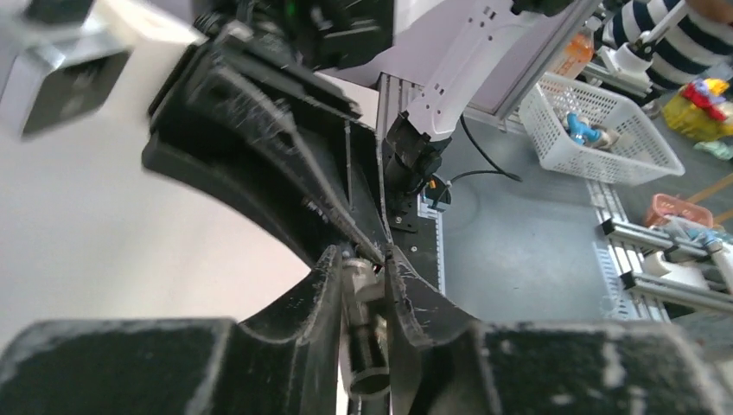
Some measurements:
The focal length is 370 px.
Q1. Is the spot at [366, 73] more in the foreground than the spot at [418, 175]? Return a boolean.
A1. false

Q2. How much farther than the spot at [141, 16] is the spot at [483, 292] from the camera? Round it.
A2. roughly 43 cm

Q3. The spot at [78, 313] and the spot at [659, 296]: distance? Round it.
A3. roughly 92 cm

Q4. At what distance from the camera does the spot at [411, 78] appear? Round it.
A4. roughly 85 cm

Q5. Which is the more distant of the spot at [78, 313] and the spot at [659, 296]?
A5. the spot at [659, 296]

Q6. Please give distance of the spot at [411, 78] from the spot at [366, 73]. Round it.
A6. roughly 11 cm

